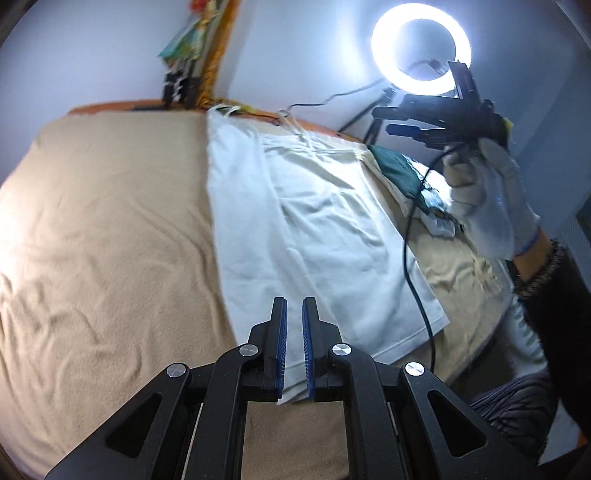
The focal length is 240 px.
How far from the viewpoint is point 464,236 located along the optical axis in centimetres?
51.9

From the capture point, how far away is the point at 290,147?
0.396m

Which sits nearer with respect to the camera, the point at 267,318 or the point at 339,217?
the point at 267,318

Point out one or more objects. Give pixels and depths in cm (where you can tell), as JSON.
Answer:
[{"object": "ring light", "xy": [422, 50]}, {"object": "black cable", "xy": [405, 265]}, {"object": "beige blanket", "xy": [99, 226], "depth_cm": 17.3}]

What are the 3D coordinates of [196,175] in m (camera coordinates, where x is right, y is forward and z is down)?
(-0.125, 0.272, -0.081)

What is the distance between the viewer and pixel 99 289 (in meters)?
0.141

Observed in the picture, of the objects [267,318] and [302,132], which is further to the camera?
[302,132]

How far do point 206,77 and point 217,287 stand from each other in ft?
1.357

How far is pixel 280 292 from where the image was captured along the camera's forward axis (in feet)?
0.692

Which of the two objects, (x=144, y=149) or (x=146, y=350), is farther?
(x=144, y=149)

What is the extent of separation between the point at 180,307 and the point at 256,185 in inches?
7.15

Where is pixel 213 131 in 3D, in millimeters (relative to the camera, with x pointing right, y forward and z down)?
(-128, 327, -172)

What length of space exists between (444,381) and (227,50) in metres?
0.681

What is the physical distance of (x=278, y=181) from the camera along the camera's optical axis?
31.8 cm

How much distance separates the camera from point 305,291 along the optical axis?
222mm

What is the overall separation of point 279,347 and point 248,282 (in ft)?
0.421

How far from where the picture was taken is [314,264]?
24.9 cm

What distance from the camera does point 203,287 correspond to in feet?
0.618
